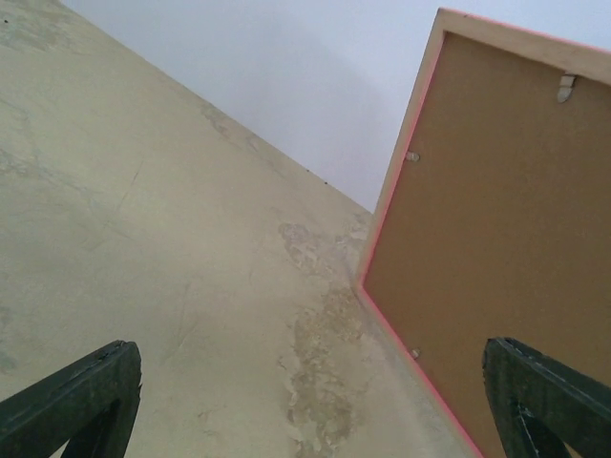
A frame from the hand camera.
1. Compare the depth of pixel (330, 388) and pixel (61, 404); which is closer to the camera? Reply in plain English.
Pixel (61, 404), it seems.
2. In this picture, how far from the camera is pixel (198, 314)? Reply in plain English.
I'd estimate 13.0 inches.
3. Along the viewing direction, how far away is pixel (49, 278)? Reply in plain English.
Depth: 10.6 inches.
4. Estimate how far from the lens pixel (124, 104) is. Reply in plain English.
Approximately 17.1 inches.
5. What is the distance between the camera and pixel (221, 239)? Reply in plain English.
Approximately 15.9 inches.
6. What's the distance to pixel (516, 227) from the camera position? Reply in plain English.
The depth is 10.8 inches.
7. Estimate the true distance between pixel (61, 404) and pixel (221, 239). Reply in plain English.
Just about 13.5 inches.
